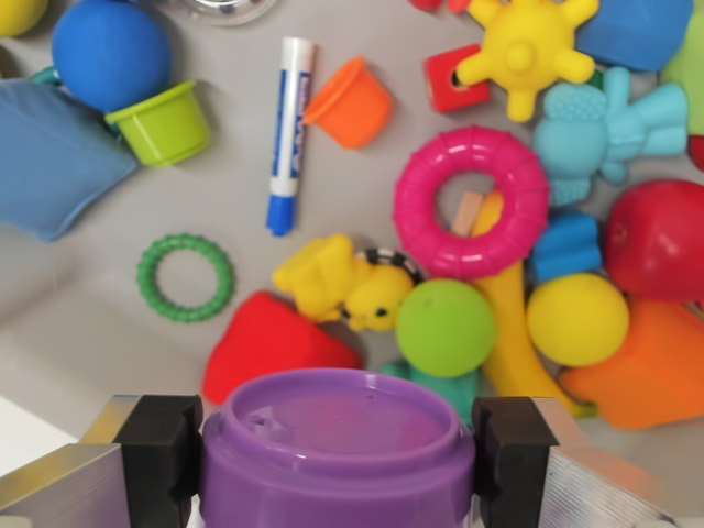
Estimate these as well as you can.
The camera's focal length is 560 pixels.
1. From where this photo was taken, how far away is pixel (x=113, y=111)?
Somewhere near 321 mm.
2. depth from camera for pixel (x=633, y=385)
374 mm from the camera.
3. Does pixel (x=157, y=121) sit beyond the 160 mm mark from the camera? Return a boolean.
True
